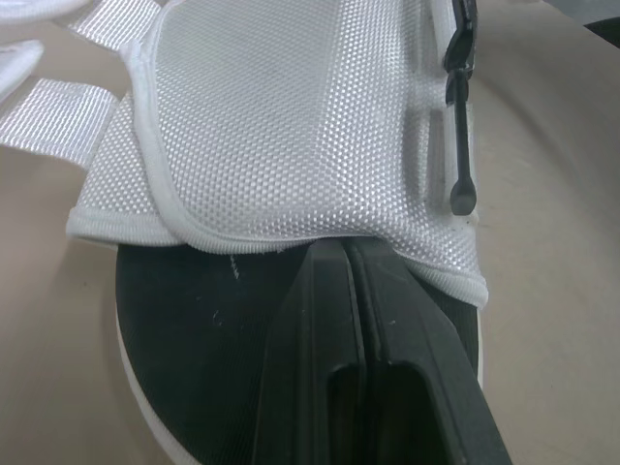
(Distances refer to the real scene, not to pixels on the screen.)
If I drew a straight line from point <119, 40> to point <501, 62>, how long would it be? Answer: Roughly 18.2 cm
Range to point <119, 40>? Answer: Roughly 13.5 cm
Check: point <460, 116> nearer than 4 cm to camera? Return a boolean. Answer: False
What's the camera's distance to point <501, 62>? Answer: Roughly 19.9 cm
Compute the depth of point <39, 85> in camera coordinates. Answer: Roughly 13.3 cm
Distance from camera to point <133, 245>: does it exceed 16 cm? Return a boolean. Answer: False
